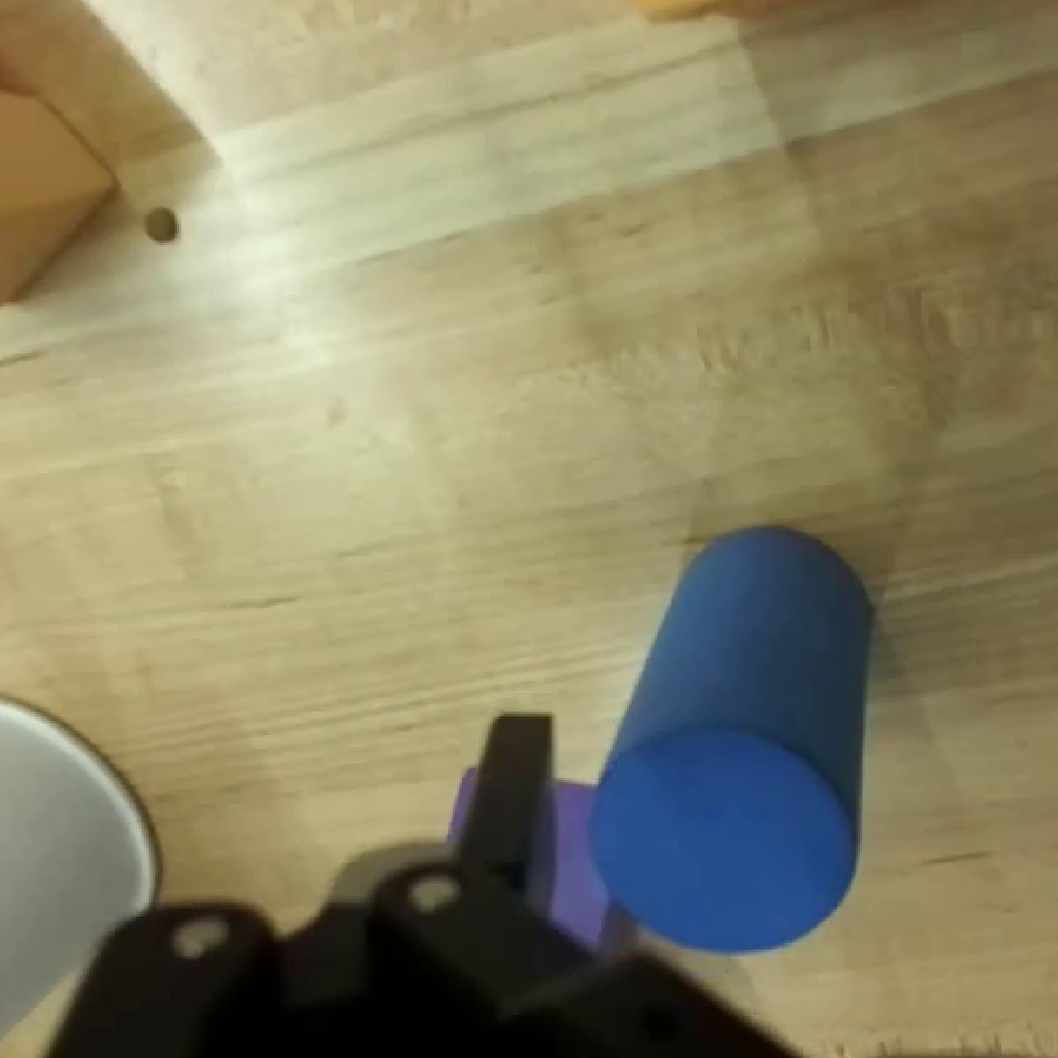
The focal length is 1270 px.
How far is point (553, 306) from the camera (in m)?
0.228
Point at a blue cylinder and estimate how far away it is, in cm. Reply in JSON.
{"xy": [728, 793], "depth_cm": 16.8}
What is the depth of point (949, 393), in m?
0.222
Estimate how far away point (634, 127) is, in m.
0.212
